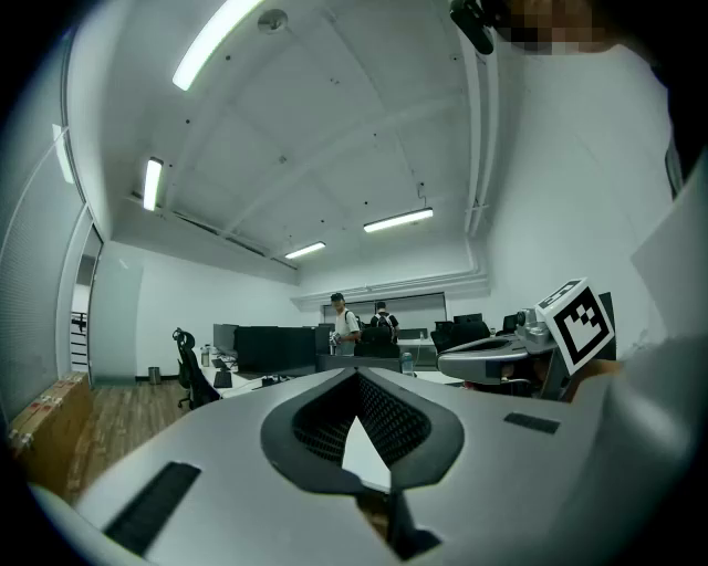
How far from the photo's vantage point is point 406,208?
2844mm

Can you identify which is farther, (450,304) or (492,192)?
(450,304)

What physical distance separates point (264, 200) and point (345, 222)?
161.9 cm

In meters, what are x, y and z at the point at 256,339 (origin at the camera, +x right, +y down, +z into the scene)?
(-0.724, 0.411, 1.118)

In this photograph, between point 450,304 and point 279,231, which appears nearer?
point 450,304

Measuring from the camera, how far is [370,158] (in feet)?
6.860

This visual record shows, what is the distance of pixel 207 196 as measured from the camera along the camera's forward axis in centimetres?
239.3

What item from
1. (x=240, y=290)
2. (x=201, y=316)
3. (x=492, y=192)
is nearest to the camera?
(x=492, y=192)

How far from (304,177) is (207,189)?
1.909 m

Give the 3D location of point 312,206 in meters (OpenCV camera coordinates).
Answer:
(-0.791, -1.538, 3.037)

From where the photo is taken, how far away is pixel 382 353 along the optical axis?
63.85 inches

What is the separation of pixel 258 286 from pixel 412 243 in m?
4.060

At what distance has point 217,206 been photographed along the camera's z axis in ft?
8.839

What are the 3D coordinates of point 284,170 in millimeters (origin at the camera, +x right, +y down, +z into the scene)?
(-1071, -1796, 2226)

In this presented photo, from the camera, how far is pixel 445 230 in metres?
3.333

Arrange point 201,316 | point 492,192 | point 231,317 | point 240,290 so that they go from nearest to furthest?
point 492,192 < point 201,316 < point 231,317 < point 240,290

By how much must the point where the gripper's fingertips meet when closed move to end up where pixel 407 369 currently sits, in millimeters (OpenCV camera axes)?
(361, 524, 930)

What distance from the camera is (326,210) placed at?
3.174 m

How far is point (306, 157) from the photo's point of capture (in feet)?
6.571

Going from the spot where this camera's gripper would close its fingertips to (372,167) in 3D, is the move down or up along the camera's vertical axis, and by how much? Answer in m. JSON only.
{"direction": "up", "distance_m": 1.845}

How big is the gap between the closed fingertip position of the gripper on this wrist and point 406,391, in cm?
4.3

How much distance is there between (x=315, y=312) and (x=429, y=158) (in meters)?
4.592

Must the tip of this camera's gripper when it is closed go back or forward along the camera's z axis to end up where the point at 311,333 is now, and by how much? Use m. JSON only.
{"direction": "forward", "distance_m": 1.058}

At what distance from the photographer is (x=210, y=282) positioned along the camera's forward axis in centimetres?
309.1

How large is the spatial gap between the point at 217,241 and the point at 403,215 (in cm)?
420.0

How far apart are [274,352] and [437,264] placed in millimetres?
3386

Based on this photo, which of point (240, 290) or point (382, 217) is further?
point (240, 290)
